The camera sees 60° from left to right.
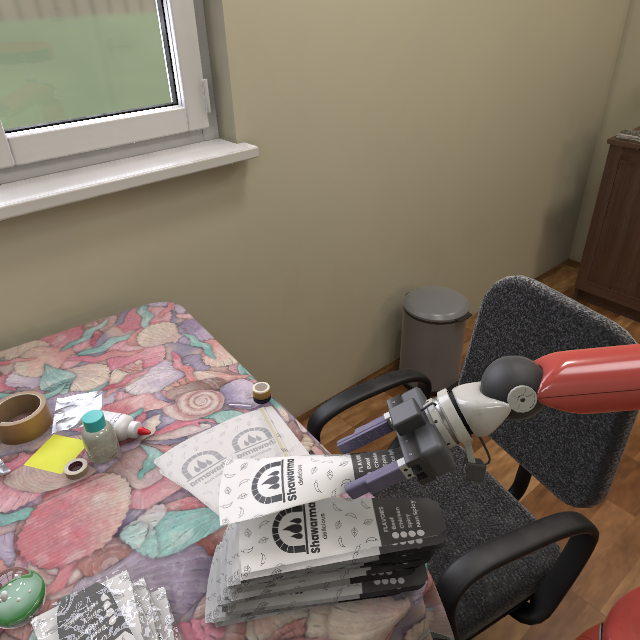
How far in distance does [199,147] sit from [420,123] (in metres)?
0.838

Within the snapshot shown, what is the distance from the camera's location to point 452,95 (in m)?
1.952

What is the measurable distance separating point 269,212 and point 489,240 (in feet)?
4.214

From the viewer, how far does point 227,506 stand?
2.232ft

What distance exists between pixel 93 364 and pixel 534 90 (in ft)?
6.720

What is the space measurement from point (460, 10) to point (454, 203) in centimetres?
68.9

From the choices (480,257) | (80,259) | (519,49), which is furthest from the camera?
(480,257)

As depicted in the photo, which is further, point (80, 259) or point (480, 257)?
point (480, 257)

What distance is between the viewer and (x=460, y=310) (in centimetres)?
201.7

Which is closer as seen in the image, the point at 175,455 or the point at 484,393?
the point at 484,393

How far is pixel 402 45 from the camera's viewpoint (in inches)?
67.17

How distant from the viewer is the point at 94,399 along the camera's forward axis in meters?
1.060

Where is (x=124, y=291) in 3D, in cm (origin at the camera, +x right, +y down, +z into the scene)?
(-50.3, -7.3, 141.6)

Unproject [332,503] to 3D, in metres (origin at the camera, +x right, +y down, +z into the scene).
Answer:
(0.017, 0.243, 0.727)

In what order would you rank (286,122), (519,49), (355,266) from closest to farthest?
(286,122) < (355,266) < (519,49)

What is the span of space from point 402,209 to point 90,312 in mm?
1154

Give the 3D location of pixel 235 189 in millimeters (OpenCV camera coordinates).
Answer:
(-233, -359, 1514)

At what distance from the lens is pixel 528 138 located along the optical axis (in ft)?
7.844

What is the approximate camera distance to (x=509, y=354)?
111.7cm

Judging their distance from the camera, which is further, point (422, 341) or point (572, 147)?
point (572, 147)

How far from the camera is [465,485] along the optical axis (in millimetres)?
1205

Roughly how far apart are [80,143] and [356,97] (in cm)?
81.9

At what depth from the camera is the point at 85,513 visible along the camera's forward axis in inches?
32.94
